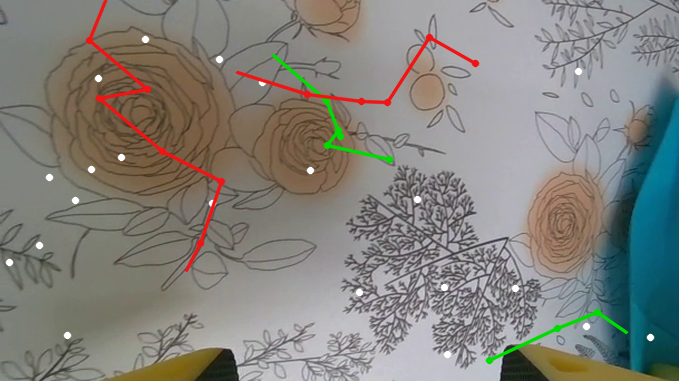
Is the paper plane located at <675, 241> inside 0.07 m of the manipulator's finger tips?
no
